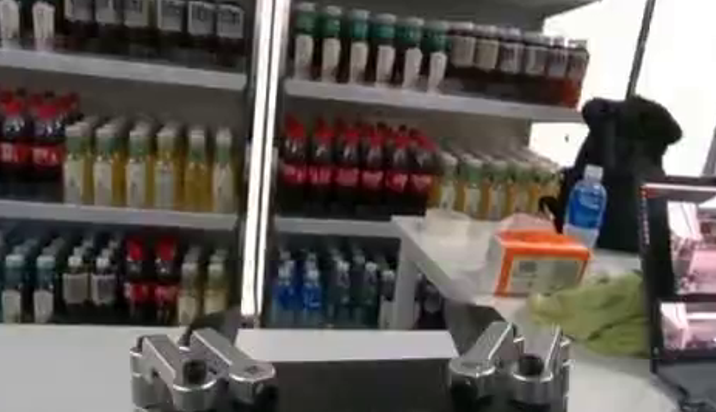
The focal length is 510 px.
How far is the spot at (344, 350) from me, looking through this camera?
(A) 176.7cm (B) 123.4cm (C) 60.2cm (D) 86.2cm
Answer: (C)
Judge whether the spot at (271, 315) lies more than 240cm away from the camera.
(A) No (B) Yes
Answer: (A)
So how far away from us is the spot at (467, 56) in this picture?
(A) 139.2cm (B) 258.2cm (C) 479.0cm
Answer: (A)
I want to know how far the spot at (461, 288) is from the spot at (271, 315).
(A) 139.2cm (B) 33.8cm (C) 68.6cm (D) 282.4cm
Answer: (C)
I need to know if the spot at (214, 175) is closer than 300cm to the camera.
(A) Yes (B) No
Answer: (A)
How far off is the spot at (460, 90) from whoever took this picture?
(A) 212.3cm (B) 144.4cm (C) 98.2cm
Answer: (B)
